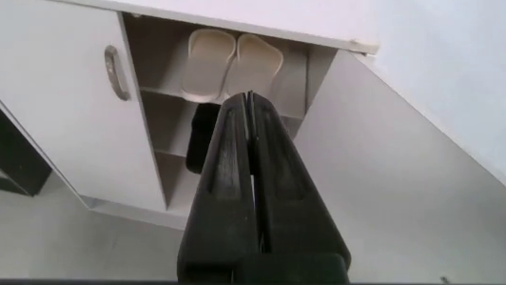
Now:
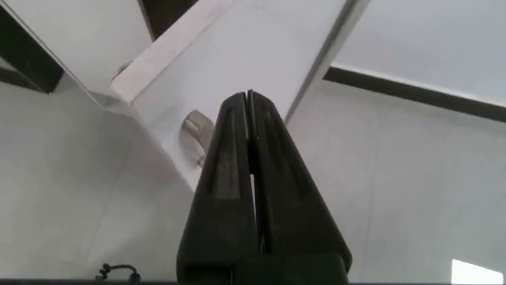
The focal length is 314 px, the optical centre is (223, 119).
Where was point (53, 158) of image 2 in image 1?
[36, 263]
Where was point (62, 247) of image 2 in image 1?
out of view
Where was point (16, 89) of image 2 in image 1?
[1, 193]
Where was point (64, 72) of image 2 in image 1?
[51, 173]
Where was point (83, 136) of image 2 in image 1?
[68, 238]
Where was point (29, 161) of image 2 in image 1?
[9, 269]
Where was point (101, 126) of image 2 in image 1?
[87, 226]
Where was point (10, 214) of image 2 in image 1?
out of view
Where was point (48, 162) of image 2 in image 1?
[30, 268]
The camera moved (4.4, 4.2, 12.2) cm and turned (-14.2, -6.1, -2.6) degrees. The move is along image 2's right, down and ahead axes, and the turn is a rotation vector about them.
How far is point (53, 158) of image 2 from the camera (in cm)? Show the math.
Same point in image 1: (36, 263)
Lens distortion: small
Without the rotation = (36, 263) rotated by (14.2, 6.1, 2.6) degrees = (86, 165)
Disparity in x = 86 - 53 = 33 px
Pixels from centre = 86 - 223 = -137 px
Depth = (focal length × move right - pixels from centre × move ahead) / disparity = (314 × 4.4 - (-137) × 12.2) / 33 = (1381.6 - (-1671.4)) / 33 = 3053 / 33 = 92.5 cm
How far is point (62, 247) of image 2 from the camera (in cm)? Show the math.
Same point in image 1: out of view, so can't triangulate
Depth ≈ 85.6 cm
